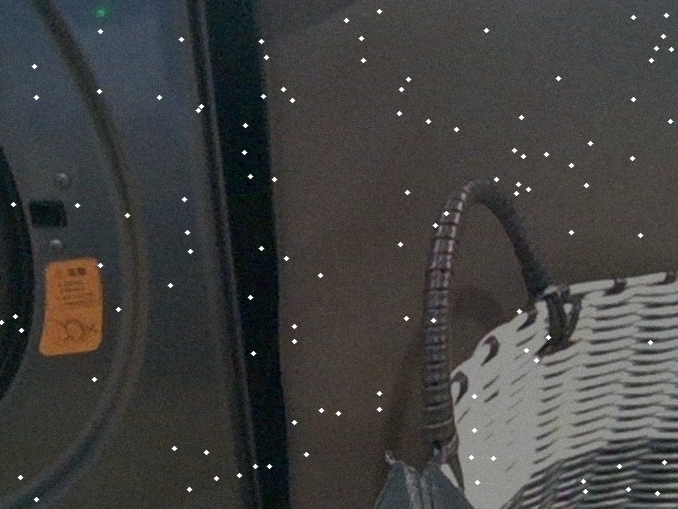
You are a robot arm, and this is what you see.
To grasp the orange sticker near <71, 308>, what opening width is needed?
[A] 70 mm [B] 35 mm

B

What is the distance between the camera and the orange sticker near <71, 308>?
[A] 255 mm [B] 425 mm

B

